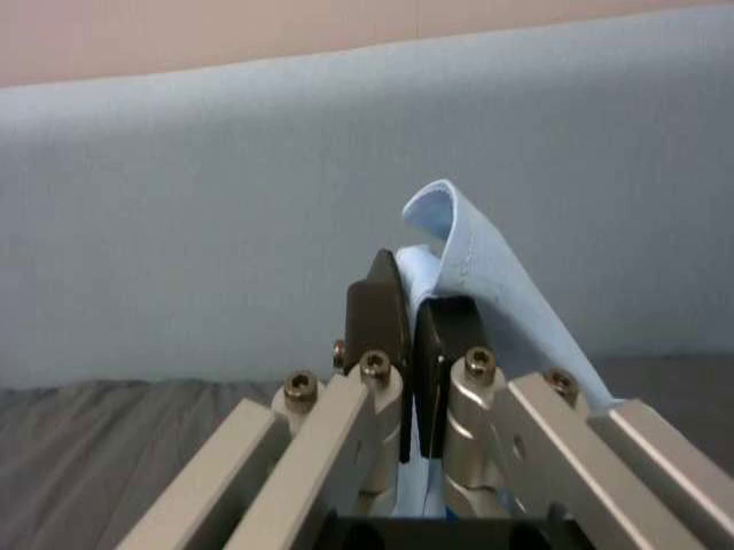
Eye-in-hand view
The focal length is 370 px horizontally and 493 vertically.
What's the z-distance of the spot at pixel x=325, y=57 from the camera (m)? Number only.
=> 0.521
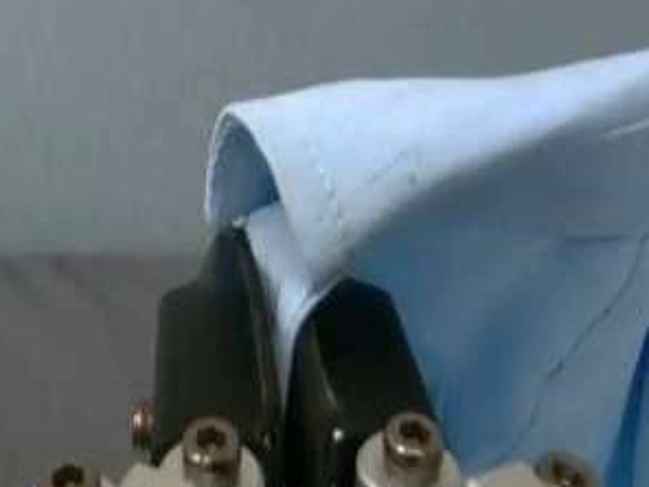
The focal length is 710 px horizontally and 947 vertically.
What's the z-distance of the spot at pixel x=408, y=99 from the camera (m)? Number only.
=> 0.116
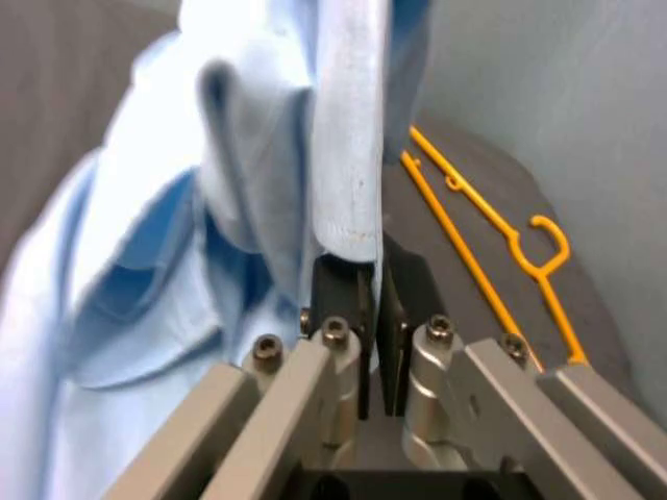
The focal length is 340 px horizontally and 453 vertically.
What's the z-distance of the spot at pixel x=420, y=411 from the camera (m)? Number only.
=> 0.093
